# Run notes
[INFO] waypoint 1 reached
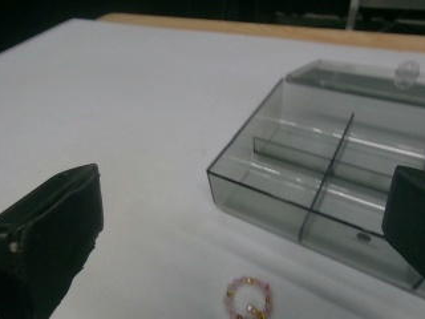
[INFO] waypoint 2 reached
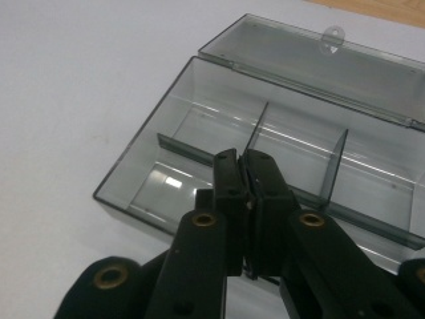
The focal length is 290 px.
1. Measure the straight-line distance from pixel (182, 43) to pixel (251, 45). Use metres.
I'd say 0.068 meters.
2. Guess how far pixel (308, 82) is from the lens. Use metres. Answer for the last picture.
The depth is 0.258 meters.
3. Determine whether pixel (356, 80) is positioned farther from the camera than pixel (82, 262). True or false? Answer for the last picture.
True.
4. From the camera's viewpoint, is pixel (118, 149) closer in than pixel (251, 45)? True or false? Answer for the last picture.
True.
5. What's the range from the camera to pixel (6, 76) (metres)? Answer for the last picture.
That's 0.258 meters.
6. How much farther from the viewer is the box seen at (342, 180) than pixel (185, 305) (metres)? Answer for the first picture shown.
My estimate is 0.042 meters.
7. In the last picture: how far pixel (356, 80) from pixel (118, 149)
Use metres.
It's about 0.216 meters.
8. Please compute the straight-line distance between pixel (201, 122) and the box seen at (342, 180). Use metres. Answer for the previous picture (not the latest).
Close to 0.142 meters.
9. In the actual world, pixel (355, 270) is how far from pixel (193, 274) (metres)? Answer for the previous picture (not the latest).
The distance is about 0.096 meters.
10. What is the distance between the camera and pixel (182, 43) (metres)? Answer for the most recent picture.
Looks like 0.283 meters.
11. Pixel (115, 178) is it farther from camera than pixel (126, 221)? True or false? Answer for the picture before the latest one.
True.
